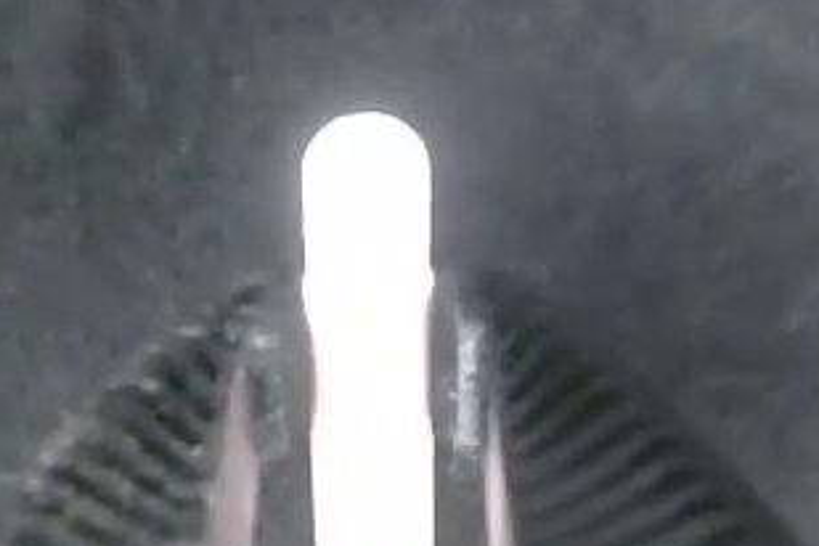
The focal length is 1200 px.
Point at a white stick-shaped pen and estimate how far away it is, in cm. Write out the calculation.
Pixel: (369, 372)
Opposite edges: (311, 457), (433, 451)
Size in pixels = √((433 − 311)² + (457 − 451)²) = 122 px
Physical size ≈ 1.3 cm
Depth = focal length × physical size / size in pixels = 1200 × 1.3 / 122 = 12.8 cm
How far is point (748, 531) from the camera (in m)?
0.09
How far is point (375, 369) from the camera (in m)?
0.12
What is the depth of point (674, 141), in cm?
11.5
